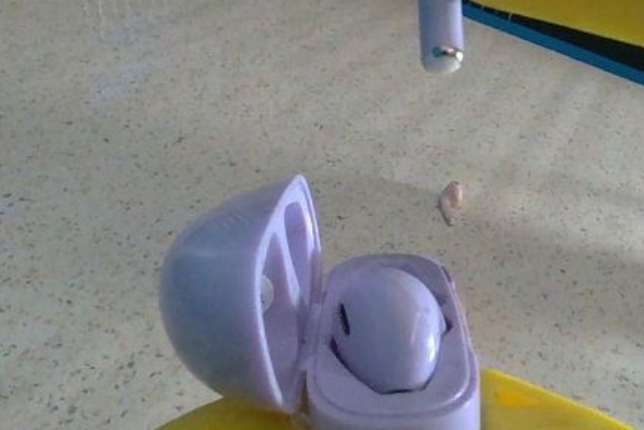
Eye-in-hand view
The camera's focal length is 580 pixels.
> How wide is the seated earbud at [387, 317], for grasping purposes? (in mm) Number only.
13
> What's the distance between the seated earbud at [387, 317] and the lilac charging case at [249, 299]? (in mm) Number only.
16
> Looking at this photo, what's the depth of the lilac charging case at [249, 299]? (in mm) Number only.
57
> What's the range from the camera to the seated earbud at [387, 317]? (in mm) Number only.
65
